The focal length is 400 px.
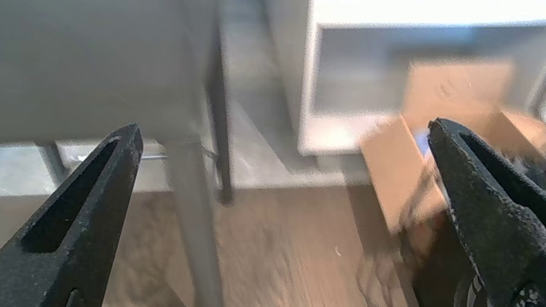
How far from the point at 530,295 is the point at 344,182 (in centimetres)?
99.0

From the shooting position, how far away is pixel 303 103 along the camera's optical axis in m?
0.930

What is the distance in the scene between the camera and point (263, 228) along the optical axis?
37.15 inches

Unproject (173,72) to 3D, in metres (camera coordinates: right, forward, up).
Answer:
(-0.083, 0.326, 0.068)

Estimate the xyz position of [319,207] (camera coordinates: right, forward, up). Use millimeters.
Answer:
(115, 996, -135)

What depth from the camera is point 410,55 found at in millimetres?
1228

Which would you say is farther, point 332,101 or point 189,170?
point 332,101

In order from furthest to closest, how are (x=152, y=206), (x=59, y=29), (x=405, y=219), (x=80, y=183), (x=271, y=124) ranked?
1. (x=271, y=124)
2. (x=152, y=206)
3. (x=405, y=219)
4. (x=59, y=29)
5. (x=80, y=183)

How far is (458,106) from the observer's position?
947mm

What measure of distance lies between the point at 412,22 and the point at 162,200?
71.1 cm

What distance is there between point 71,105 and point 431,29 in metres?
1.102

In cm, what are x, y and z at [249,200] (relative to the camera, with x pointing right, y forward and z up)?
(-6.2, 100.7, -11.9)

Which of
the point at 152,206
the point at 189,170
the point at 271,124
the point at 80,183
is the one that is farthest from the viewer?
the point at 271,124

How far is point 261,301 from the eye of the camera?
31.72 inches

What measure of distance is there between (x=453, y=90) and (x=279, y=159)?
1.567 ft

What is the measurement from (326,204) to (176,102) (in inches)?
28.14

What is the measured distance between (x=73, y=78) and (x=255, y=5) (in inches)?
71.27

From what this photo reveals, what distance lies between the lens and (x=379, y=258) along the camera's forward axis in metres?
0.891

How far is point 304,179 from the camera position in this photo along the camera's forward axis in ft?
3.497

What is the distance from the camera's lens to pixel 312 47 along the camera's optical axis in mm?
825

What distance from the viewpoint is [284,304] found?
2.635 feet

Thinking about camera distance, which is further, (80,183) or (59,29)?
(59,29)

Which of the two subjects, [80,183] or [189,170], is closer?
[80,183]
